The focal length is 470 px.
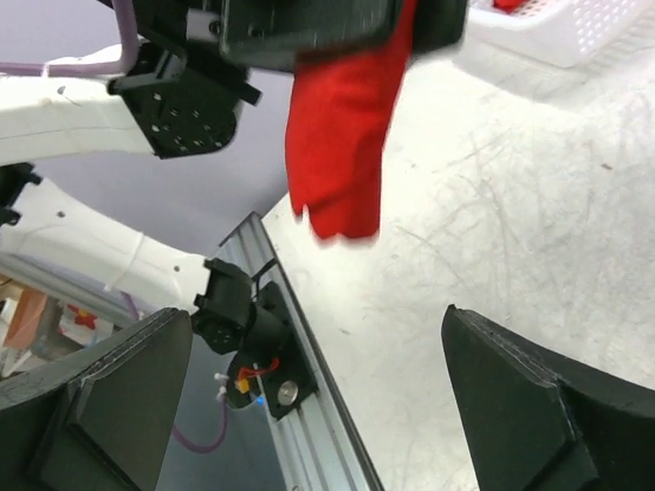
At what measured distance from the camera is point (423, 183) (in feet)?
1.92

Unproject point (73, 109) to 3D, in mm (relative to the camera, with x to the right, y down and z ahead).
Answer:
(-166, -89, 300)

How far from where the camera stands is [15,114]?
1.003ft

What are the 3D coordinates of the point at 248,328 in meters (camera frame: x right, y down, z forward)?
(-0.093, 0.098, 0.548)

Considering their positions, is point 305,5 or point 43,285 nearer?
point 305,5

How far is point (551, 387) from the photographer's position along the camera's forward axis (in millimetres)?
82

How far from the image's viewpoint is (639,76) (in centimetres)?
46.6

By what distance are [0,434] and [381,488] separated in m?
0.42

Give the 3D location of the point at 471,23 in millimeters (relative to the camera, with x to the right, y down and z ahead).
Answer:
(162, -250, 528)

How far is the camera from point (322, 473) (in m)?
0.46

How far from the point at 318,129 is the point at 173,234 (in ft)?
2.36

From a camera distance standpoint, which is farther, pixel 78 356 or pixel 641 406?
pixel 78 356

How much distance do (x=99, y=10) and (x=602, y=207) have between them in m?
0.61

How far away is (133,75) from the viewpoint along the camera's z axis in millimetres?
286

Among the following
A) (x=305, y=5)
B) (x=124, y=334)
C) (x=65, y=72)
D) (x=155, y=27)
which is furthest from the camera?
(x=65, y=72)

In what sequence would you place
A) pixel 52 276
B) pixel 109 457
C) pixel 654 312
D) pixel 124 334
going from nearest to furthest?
1. pixel 109 457
2. pixel 124 334
3. pixel 654 312
4. pixel 52 276

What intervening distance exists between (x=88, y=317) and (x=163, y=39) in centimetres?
73.9

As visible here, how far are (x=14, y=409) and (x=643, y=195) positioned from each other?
466 millimetres

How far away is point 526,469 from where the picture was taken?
9.1 cm

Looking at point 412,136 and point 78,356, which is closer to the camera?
point 78,356

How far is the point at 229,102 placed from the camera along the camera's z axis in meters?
0.28

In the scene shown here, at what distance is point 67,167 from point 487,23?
0.60 metres

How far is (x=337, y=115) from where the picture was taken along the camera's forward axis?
0.13m
